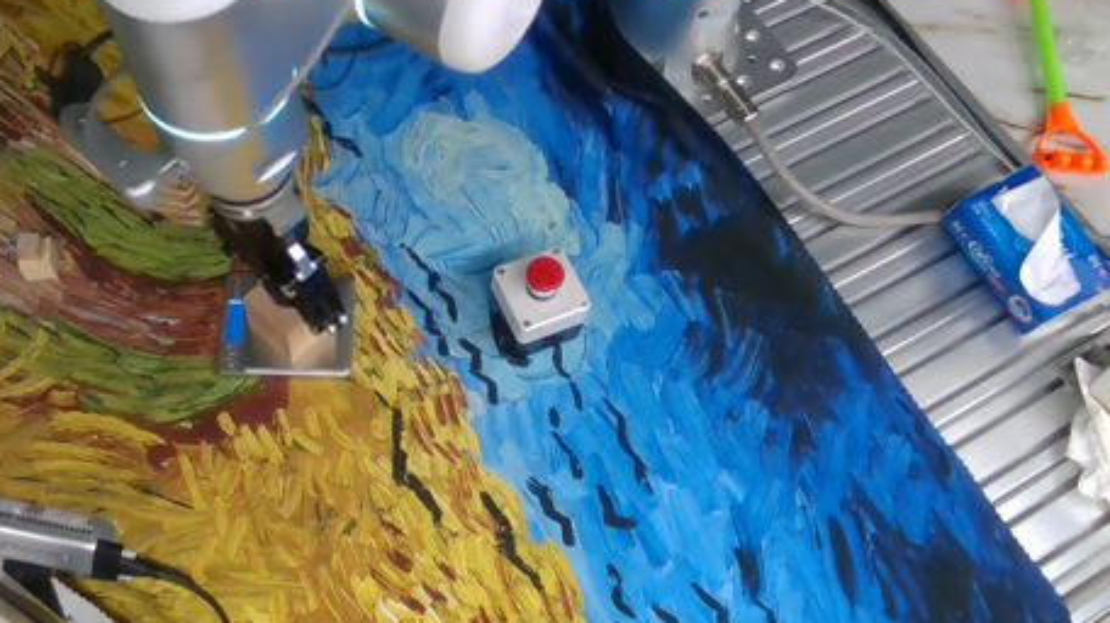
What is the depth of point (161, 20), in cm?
58.8
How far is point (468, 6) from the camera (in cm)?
61.9
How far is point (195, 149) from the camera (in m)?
0.701
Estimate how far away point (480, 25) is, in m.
0.626
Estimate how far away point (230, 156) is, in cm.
70.6
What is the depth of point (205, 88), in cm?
64.1
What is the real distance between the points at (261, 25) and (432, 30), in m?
0.096
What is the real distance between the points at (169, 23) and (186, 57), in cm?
2.9
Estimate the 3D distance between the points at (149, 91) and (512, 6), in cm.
21.7
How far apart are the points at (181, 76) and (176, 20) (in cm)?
4.8
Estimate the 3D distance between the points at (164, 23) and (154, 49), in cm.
2.7
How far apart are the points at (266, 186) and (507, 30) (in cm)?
20.0
